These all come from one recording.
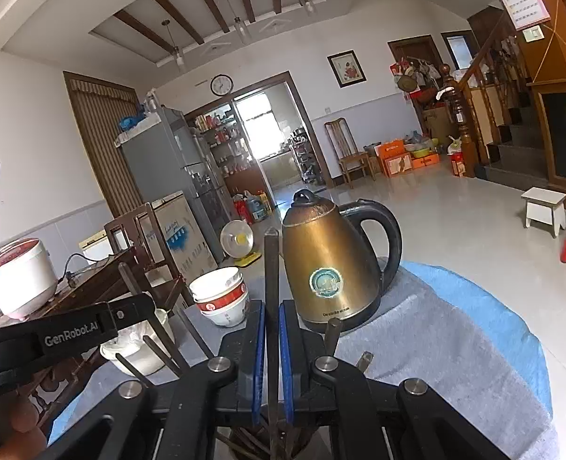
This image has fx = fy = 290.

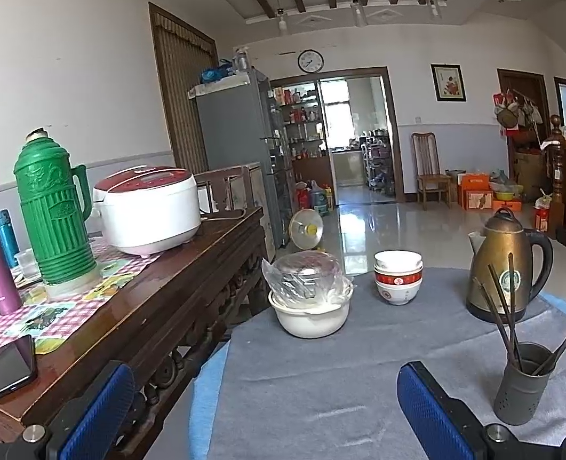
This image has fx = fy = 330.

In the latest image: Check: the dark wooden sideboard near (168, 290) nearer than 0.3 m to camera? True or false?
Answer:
False.
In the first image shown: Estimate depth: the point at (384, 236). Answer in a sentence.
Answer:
The camera depth at the point at (384, 236) is 2.18 m.
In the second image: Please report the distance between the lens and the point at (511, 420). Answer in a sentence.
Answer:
The range from the camera to the point at (511, 420) is 0.33 m.
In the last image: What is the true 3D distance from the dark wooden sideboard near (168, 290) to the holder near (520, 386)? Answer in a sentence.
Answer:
The distance from the dark wooden sideboard near (168, 290) to the holder near (520, 386) is 0.57 m.
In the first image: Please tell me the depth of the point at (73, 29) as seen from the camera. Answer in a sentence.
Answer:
Relative to the camera, the point at (73, 29) sits at a depth of 1.54 m.
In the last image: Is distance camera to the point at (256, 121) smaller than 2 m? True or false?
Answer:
False.
